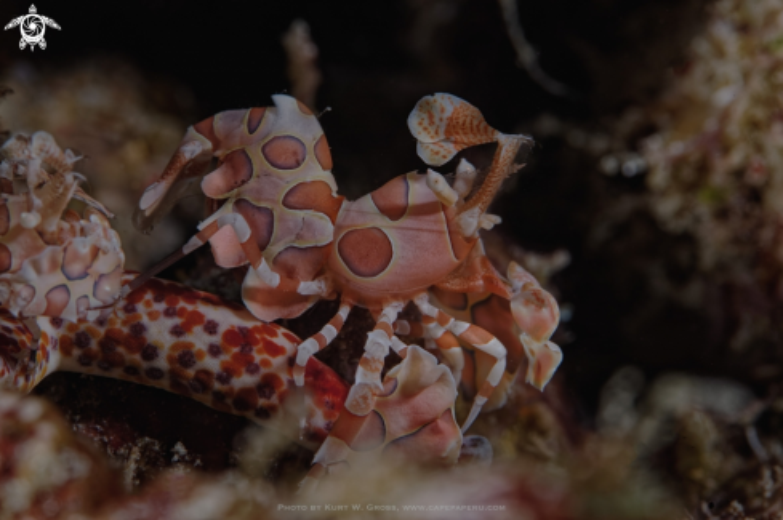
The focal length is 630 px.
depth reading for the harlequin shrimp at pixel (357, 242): 5.7 cm
